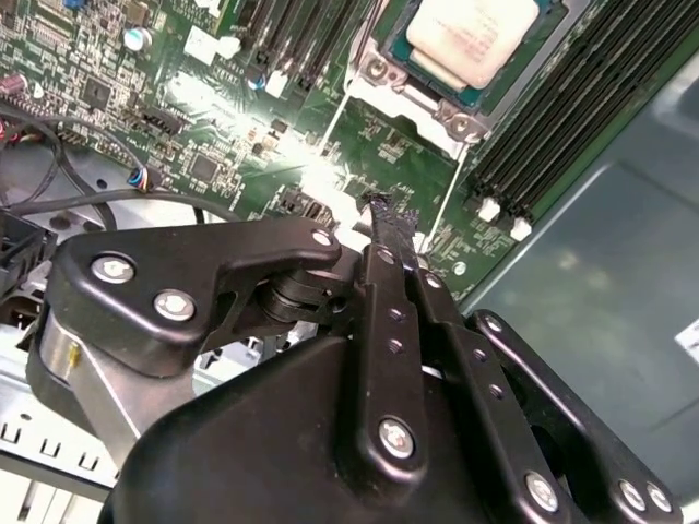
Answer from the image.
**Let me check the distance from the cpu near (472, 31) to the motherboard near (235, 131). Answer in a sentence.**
Measured in 3D, the distance from the cpu near (472, 31) to the motherboard near (235, 131) is 4.6 inches.

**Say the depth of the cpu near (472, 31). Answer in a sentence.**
As far as I can tell, the cpu near (472, 31) is 7.0 inches from the camera.

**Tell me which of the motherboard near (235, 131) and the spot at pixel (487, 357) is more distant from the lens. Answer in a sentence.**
Of the motherboard near (235, 131) and the spot at pixel (487, 357), the more distant from the viewpoint is the motherboard near (235, 131).

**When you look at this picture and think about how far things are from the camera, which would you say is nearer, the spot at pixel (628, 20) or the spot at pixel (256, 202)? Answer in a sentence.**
Of the two, the spot at pixel (628, 20) and the spot at pixel (256, 202), the one nearest the camera is the spot at pixel (628, 20).

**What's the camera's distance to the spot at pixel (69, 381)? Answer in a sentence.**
The image puts the spot at pixel (69, 381) at a depth of 2.9 inches.

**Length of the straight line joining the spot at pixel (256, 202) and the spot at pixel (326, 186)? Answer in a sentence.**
The segment joining the spot at pixel (256, 202) and the spot at pixel (326, 186) has a length of 2.6 inches.

